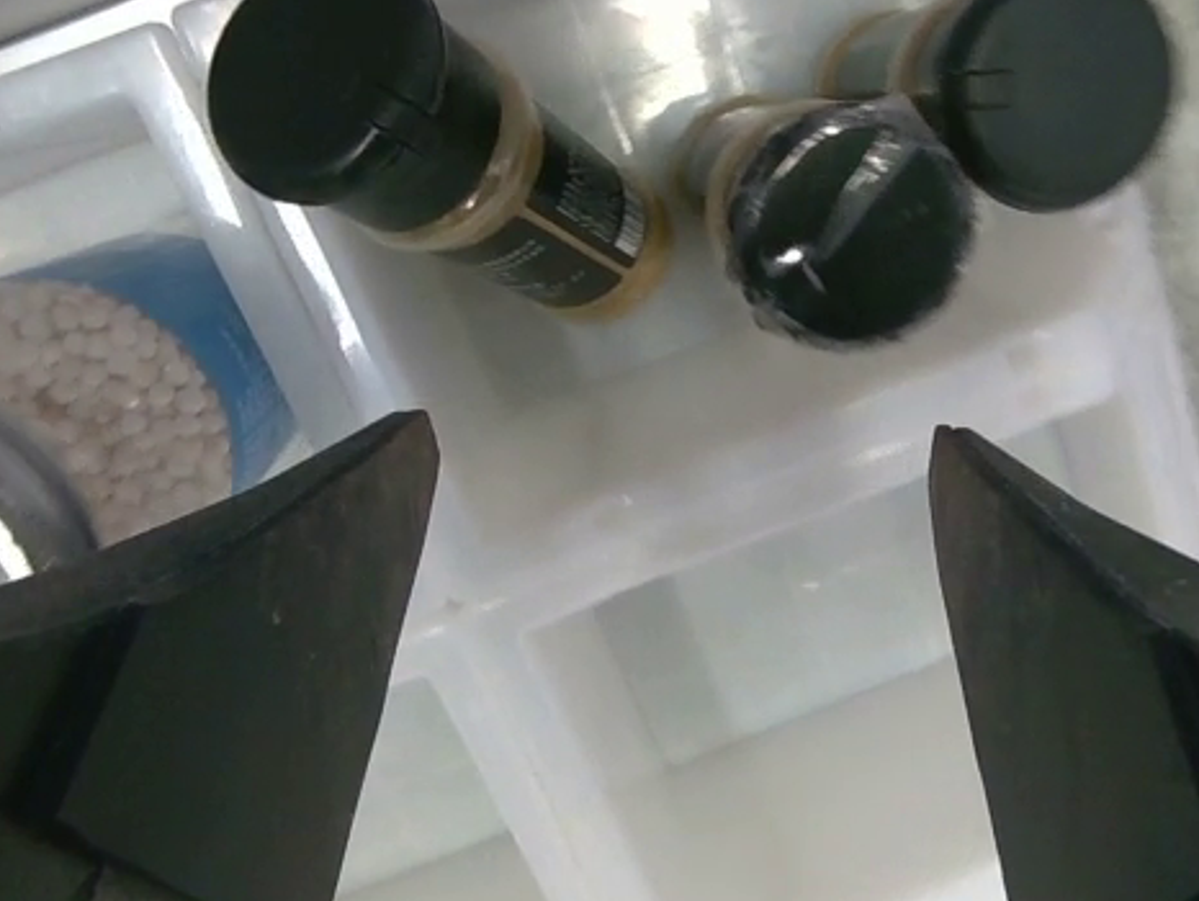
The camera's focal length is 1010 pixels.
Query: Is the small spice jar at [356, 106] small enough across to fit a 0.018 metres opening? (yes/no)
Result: no
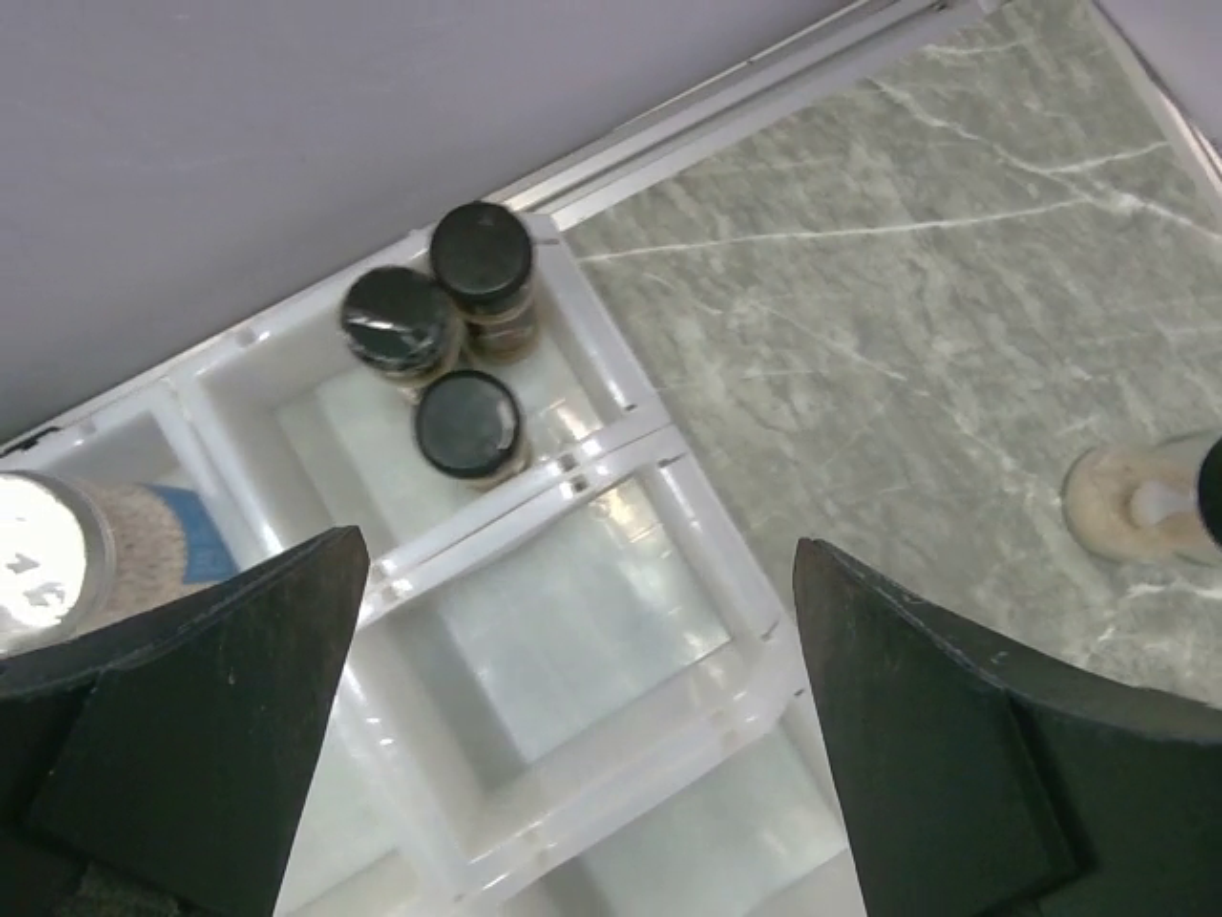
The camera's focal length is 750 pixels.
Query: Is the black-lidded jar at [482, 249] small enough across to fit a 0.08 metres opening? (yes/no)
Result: yes
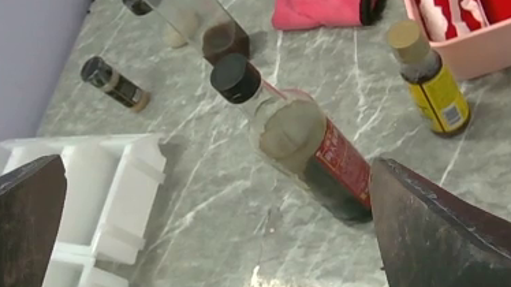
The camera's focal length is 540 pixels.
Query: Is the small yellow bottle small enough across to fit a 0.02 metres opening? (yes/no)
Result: no
